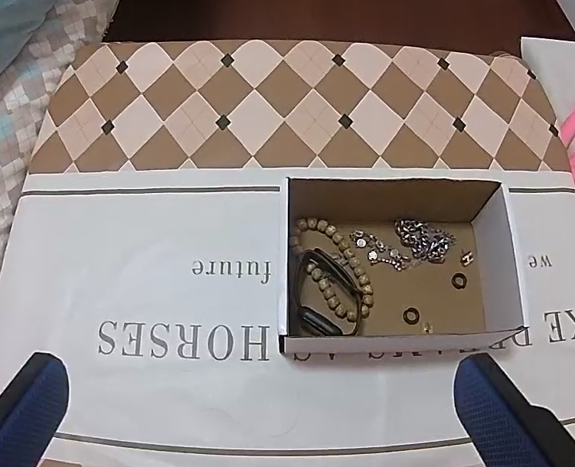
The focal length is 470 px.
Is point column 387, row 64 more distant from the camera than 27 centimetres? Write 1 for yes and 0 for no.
1
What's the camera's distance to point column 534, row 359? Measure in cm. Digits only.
36.0
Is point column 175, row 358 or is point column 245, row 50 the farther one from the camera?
point column 245, row 50
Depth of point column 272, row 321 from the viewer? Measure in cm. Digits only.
37.4
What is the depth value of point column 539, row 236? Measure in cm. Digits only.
40.6
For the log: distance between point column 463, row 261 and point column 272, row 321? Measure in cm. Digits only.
17.3
